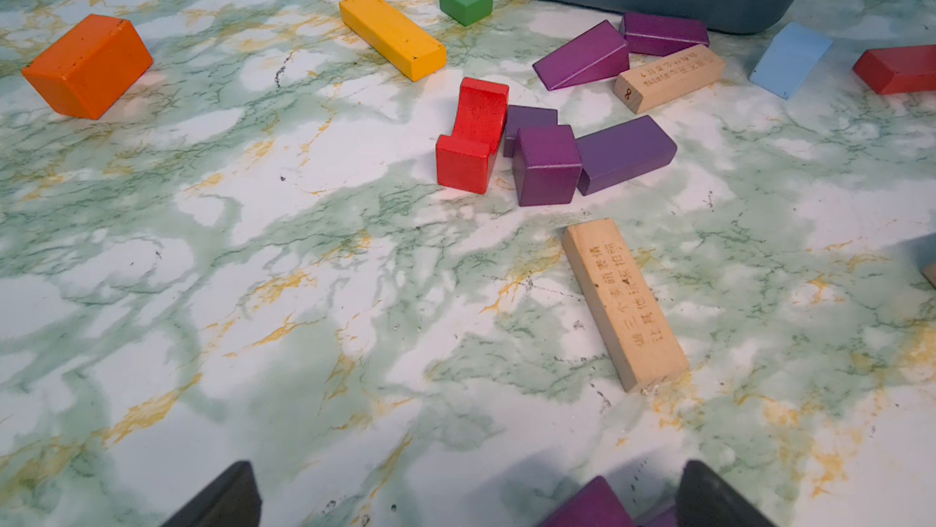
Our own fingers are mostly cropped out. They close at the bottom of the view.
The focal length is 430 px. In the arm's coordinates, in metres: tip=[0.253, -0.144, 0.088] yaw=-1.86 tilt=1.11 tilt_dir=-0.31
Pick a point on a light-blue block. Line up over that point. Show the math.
Light-blue block: pixel (787, 59)
Where the gripper would land: (450, 524)
Offset right in the picture ≈ 0.219 m
Offset up in the picture ≈ 0.243 m
Picture right, in the arm's axes = (cos(yaw), sin(yaw)) = (cos(-1.86), sin(-1.86)) = (-0.285, -0.958)
Picture up, in the arm's axes = (-sin(yaw), cos(yaw)) = (0.958, -0.285)
Move = offset right × picture right + offset up × picture up = 0.219 × (-0.285, -0.958) + 0.243 × (0.958, -0.285) = (0.170, -0.279) m
New position = tip + move = (0.253, -0.144) + (0.170, -0.279) = (0.423, -0.423) m
Length of the move = √(0.170² + (-0.279)²) = 0.327 m
Already lined up (within 0.02 m)? 0.327 ≥ 0.02, so no
